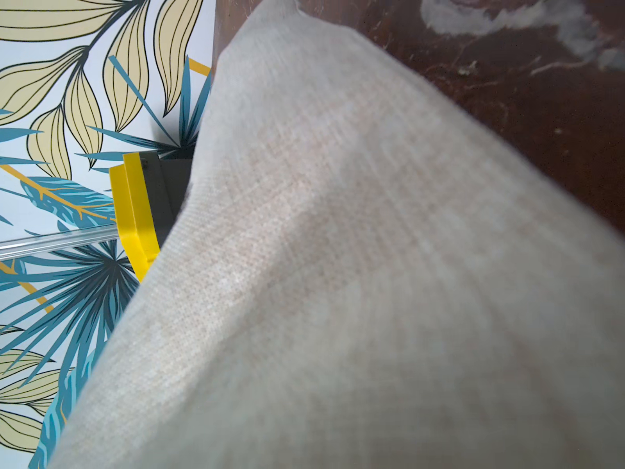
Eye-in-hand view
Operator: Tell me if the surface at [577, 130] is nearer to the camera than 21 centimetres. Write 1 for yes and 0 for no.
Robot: 1
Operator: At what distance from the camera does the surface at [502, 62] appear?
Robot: The camera is 10.0 centimetres from the surface at [502, 62].
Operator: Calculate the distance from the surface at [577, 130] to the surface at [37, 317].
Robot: My estimate is 100.6 centimetres.
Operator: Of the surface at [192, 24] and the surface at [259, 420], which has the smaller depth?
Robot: The surface at [259, 420] sits closer.
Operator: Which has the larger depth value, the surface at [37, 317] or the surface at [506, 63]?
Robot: The surface at [37, 317] is farther.
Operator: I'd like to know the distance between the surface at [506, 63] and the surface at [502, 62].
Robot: Best guess: 0.2 centimetres.
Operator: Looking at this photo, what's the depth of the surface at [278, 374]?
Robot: About 8.4 centimetres from the camera.
